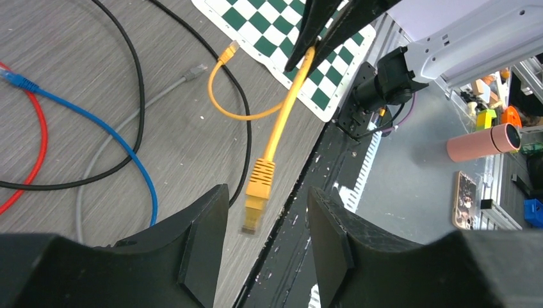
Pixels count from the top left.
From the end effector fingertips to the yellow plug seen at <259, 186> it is 0.5 cm.
